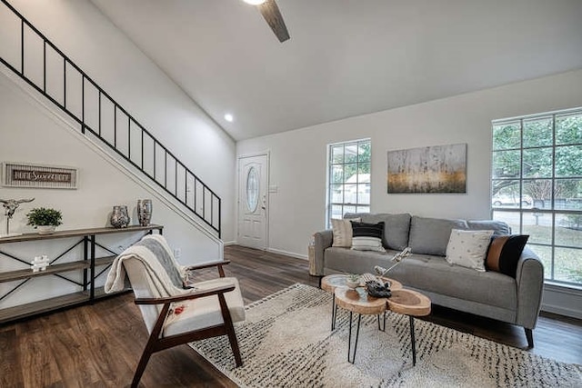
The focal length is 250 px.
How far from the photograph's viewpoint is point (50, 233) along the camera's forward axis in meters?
2.74

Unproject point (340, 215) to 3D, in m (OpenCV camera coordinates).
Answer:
(0.89, 0.39, 4.56)

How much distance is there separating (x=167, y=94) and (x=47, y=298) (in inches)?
150

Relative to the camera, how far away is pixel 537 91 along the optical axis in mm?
2867

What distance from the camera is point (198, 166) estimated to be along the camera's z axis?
18.1 ft

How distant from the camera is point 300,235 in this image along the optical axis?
16.3 ft

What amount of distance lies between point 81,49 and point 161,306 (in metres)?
4.43

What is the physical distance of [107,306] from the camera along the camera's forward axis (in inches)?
112

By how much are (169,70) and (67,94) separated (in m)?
1.69

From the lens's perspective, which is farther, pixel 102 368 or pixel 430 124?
pixel 430 124

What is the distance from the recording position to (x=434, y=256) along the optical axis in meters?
3.05

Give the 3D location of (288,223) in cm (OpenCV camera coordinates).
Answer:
(-5, 59, 518)

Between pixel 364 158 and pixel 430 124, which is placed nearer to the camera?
pixel 430 124

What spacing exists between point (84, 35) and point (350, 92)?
4.27m

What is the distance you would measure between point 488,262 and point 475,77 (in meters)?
2.16

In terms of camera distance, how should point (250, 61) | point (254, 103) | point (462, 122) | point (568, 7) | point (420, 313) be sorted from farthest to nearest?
point (254, 103) > point (250, 61) > point (462, 122) > point (568, 7) > point (420, 313)

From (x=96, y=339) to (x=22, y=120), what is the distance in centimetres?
248

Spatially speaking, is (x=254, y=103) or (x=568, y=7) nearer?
(x=568, y=7)

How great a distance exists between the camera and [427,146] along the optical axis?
357 centimetres

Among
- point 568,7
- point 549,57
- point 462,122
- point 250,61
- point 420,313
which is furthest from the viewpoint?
point 250,61

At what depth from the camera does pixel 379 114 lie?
403 cm

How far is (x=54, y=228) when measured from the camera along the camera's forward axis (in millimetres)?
2754

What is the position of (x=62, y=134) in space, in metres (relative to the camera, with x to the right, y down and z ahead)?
(-2.72, -0.70, 3.01)
